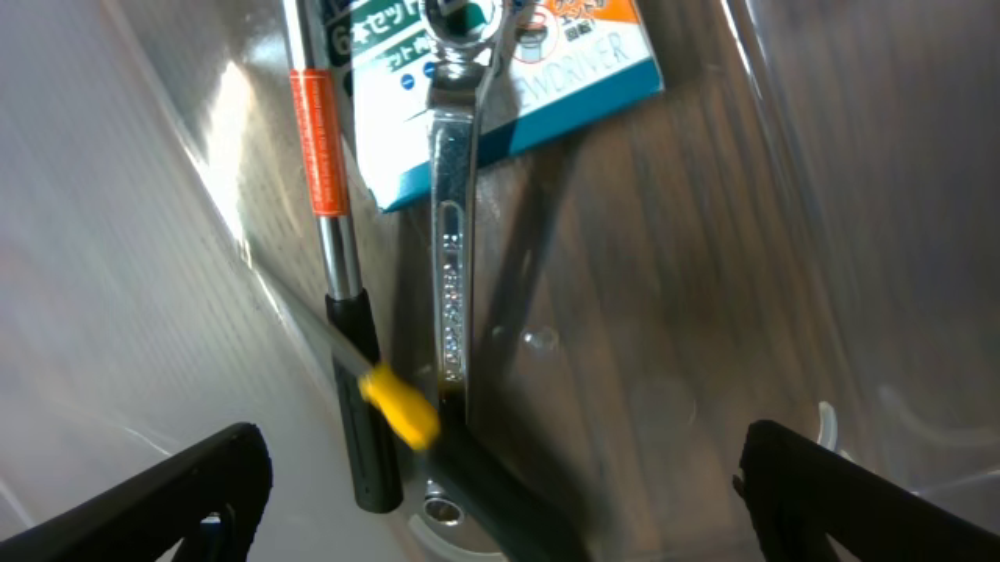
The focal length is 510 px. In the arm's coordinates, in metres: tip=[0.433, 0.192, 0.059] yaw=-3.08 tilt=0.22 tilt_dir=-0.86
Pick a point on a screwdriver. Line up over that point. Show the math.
Screwdriver: at (349, 306)
Spot straight below the gripper: (525, 332)
Error right in the picture: about -0.048 m
Error up in the picture: about 0.014 m
Picture right, in the arm's axes = (cos(yaw), sin(yaw)) = (cos(-3.08), sin(-3.08)) = (-0.998, -0.062)
Picture up, in the arm's axes = (-sin(yaw), cos(yaw)) = (0.062, -0.998)
Move = error right * picture right + error up * picture up = -0.048 * (-0.998, -0.062) + 0.014 * (0.062, -0.998) = (0.049, -0.011) m
Goal = tip + move = (0.433, 0.192) + (0.049, -0.011) = (0.482, 0.181) m
Length of the move = sqrt(0.049^2 + (-0.011)^2) = 0.050 m
Lined up to begin with (within 0.02 m)? 0.050 >= 0.02, so no
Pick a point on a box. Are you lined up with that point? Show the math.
Box: at (578, 72)
Spot straight below the gripper: (525, 332)
Error right in the picture: about 0.013 m
Error up in the picture: about 0.073 m
Picture right, in the arm's axes = (cos(yaw), sin(yaw)) = (cos(-3.08), sin(-3.08)) = (-0.998, -0.062)
Picture up, in the arm's axes = (-sin(yaw), cos(yaw)) = (0.062, -0.998)
Move = error right * picture right + error up * picture up = 0.013 * (-0.998, -0.062) + 0.073 * (0.062, -0.998) = (-0.008, -0.074) m
Goal = tip + move = (0.433, 0.192) + (-0.008, -0.074) = (0.425, 0.118) m
Length of the move = sqrt((-0.008)^2 + (-0.074)^2) = 0.074 m
Lined up (within 0.02 m)? 0.074 >= 0.02, so no
